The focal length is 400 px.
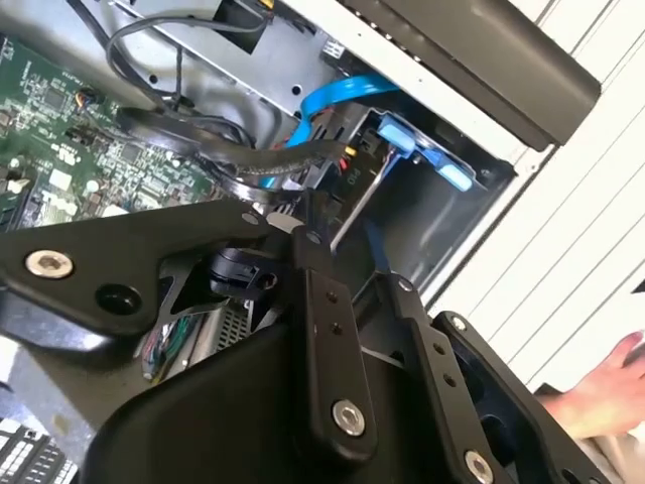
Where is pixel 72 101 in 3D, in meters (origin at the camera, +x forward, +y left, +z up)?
(0.278, 0.175, 0.098)

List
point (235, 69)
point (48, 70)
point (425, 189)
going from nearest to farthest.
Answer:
point (235, 69) → point (425, 189) → point (48, 70)

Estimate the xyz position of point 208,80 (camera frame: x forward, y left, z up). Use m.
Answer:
(0.291, 0.083, 0.117)

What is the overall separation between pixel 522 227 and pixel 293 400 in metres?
0.342

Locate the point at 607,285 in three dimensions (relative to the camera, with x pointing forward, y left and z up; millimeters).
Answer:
(390, -283, -45)

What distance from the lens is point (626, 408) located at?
51.3cm

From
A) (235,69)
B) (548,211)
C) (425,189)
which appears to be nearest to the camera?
(235,69)

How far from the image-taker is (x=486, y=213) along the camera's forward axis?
0.180 metres

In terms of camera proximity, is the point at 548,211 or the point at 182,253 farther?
the point at 548,211

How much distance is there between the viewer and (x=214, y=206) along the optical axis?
0.112 metres

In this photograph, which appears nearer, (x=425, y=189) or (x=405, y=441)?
(x=405, y=441)

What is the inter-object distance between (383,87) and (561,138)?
2.97 inches

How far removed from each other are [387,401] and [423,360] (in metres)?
0.012

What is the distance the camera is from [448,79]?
0.493 feet

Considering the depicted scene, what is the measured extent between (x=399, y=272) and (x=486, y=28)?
4.95 inches

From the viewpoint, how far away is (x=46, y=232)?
2.87 inches

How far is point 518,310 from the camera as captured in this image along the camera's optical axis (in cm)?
39.1

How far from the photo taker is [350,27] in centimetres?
14.2

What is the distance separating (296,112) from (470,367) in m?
0.163

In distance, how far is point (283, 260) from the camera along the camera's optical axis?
0.115 metres

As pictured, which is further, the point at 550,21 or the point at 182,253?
the point at 550,21

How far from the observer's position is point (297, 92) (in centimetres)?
21.6

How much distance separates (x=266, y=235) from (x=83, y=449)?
0.069m
